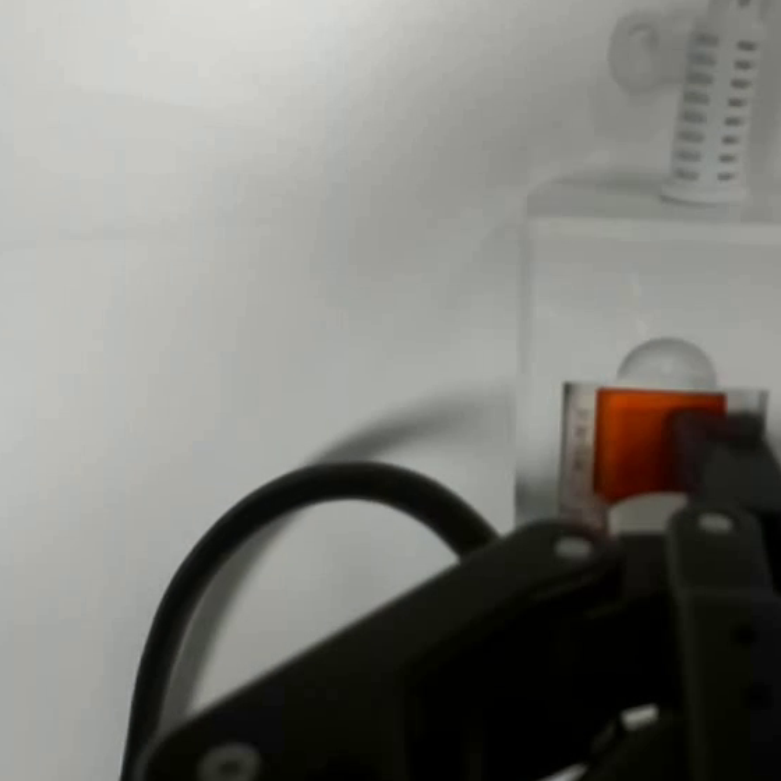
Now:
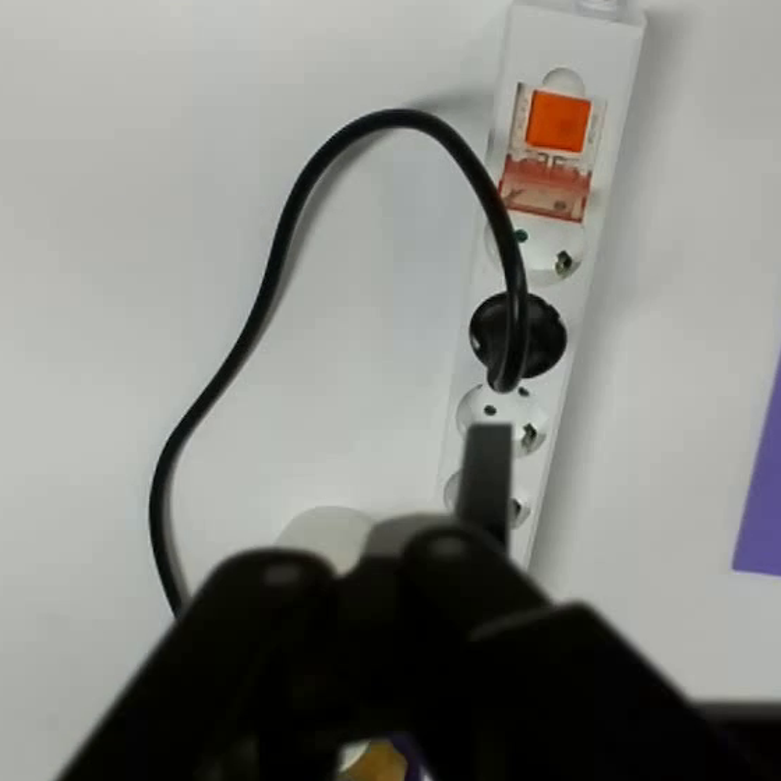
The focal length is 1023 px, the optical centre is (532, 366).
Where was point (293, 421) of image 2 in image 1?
out of view
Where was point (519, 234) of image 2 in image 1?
hidden
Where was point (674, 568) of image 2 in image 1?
out of view
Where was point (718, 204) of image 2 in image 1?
out of view
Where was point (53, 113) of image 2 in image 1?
out of view
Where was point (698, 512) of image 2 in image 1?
out of view
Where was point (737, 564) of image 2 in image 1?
out of view
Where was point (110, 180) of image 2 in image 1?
out of view
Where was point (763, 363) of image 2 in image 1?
out of view
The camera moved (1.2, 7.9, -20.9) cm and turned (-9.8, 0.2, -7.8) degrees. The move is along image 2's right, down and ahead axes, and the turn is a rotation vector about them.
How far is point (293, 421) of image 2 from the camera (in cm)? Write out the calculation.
Same point in image 1: out of view, so can't triangulate
Depth by eye ≈ 50.0 cm
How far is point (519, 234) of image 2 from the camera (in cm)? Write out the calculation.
Same point in image 1: hidden, so can't triangulate
Depth by eye ≈ 40.5 cm
